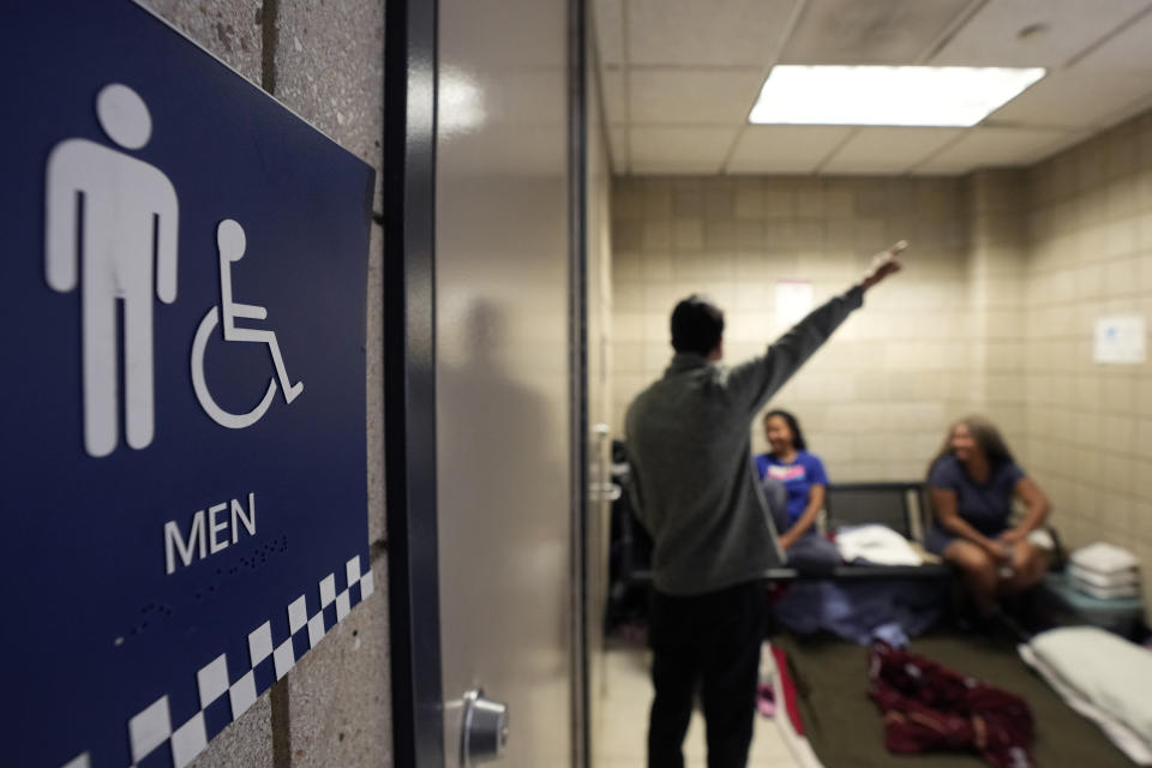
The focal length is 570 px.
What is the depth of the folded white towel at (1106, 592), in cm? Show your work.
Edge pixels: (1076, 590), (1141, 590)
Real size ≈ 28.1 cm
Apparent size = 1141 - 1076 = 65 px
Depth = focal length × real size / apparent size = 570 × 28.1 / 65 = 246.4 cm
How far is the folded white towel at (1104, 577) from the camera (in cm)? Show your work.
Edge pixels: (1068, 573), (1140, 576)
Real size ≈ 31.7 cm
Apparent size = √((1140 - 1068)² + (576 - 573)²) = 72 px
Depth = focal length × real size / apparent size = 570 × 31.7 / 72 = 251.0 cm
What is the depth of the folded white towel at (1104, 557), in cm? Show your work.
Edge pixels: (1071, 553), (1139, 568)
Real size ≈ 31.2 cm
Apparent size = √((1139 - 1071)² + (568 - 553)²) = 70 px
Depth = focal length × real size / apparent size = 570 × 31.2 / 70 = 254.1 cm
